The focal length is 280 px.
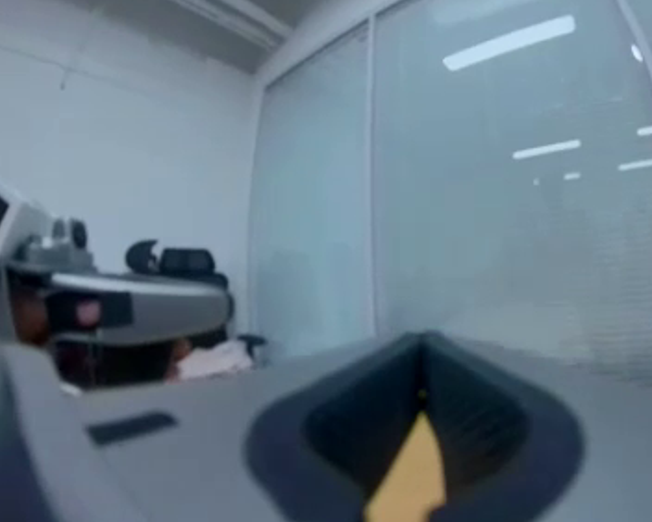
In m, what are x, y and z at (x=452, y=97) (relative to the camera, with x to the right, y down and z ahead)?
(0.437, -0.597, 0.826)

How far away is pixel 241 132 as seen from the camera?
6.833 ft

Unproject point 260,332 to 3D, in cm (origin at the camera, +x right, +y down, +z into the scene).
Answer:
(-43.2, 46.3, 191.6)

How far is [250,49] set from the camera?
2.104 meters

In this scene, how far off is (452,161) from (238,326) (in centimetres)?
176.8

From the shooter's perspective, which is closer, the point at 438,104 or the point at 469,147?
the point at 469,147

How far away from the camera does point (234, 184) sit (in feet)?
6.730

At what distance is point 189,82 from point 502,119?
7.056ft

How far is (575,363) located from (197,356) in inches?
70.46

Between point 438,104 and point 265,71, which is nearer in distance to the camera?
point 438,104

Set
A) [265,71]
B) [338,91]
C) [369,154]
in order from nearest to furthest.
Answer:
[369,154] → [338,91] → [265,71]

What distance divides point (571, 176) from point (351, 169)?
916 mm

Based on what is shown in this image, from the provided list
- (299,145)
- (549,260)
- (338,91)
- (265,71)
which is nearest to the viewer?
(549,260)

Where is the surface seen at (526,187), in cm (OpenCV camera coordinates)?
(58.4, -20.1, 65.7)

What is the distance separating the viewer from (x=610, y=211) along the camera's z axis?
47.7 cm

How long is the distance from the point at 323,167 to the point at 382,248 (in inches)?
22.40

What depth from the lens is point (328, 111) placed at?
136.8 centimetres

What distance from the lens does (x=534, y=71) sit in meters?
0.584

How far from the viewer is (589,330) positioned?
0.544 metres

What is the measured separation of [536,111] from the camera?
602 mm

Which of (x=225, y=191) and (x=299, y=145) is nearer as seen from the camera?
(x=299, y=145)

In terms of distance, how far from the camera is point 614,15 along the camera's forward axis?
1.090 ft

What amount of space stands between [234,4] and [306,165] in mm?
1360
